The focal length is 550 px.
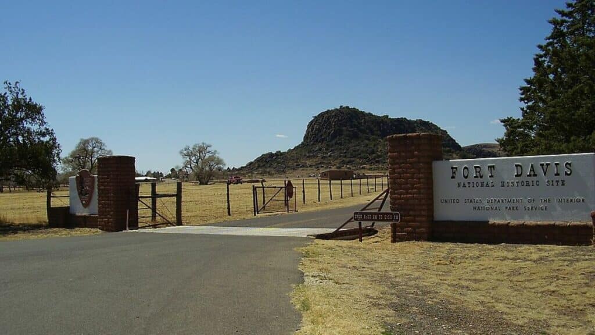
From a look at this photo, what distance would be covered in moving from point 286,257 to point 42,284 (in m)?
4.60

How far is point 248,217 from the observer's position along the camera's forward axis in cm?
2494

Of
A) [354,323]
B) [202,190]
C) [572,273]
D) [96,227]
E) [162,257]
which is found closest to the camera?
[354,323]

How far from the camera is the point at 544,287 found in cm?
869

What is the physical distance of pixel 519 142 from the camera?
36750 millimetres

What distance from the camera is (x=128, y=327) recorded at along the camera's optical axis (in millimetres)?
6180

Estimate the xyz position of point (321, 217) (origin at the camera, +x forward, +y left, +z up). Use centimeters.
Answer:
(2347, -100, -211)

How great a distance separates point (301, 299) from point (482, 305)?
2553mm

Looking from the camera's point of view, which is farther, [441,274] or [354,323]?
[441,274]

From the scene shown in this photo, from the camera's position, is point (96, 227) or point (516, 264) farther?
point (96, 227)

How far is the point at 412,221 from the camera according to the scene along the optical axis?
13.5m

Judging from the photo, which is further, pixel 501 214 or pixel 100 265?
pixel 501 214

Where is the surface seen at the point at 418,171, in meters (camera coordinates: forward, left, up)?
(13.50, -2.95, -0.11)

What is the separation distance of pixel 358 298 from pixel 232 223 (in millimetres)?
14490

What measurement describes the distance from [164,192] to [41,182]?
113 feet

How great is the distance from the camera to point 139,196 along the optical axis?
20.6 metres

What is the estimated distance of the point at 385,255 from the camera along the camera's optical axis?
11.9 meters

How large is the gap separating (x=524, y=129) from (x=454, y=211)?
1081 inches

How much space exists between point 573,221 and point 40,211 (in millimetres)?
29032

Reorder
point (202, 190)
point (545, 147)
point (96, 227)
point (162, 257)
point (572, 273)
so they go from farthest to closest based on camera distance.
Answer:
1. point (202, 190)
2. point (545, 147)
3. point (96, 227)
4. point (162, 257)
5. point (572, 273)

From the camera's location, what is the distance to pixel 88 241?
15000 millimetres

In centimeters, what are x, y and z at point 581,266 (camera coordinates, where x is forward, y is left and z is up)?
(974, -502, -174)

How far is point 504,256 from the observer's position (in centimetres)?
1102
